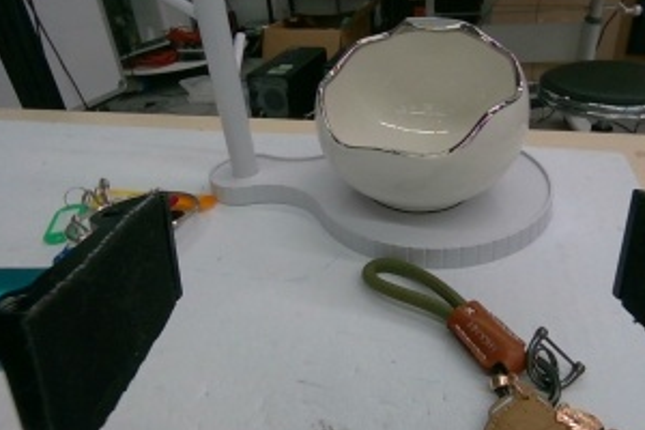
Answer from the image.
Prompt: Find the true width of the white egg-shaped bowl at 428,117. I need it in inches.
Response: I'd say 5.0in.

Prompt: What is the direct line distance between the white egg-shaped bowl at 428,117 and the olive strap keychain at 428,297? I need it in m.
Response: 0.155m or so.

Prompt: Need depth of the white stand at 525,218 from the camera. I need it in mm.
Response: 297mm or so.

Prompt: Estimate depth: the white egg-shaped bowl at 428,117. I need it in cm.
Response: Close to 35.0cm.

